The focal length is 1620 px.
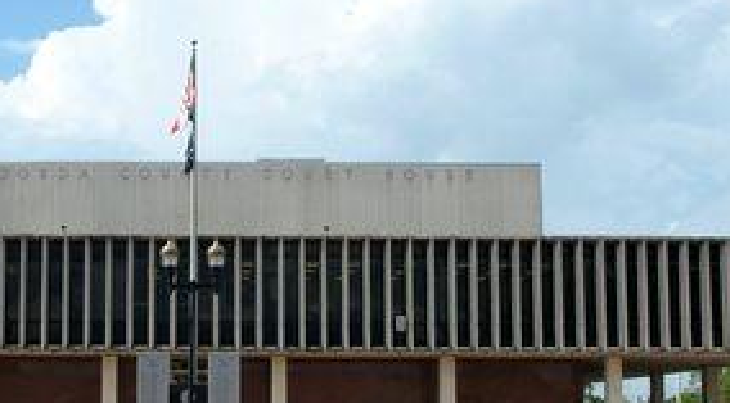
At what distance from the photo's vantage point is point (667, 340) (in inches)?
2498

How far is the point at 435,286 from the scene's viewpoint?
207 ft

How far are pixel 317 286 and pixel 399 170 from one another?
347 inches

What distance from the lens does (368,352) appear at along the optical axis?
208 ft

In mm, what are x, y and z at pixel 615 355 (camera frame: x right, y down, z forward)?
(9606, 5934, 64085)

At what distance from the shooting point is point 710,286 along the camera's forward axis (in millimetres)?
63877

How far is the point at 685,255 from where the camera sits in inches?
2501

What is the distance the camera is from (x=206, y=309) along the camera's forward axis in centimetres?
6226

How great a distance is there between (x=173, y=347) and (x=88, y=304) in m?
3.74

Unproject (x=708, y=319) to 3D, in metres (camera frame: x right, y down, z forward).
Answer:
(13.00, 4.48, 63.58)

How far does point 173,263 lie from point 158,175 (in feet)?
111

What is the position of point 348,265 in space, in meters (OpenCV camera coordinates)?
(-0.66, 2.49, 63.18)

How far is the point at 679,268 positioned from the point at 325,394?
1514 cm

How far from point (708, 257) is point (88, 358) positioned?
24.7 metres

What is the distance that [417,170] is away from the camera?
6997 centimetres

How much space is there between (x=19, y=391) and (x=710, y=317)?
2750 centimetres

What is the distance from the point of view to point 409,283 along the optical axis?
63.1 m

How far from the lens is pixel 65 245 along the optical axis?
204ft
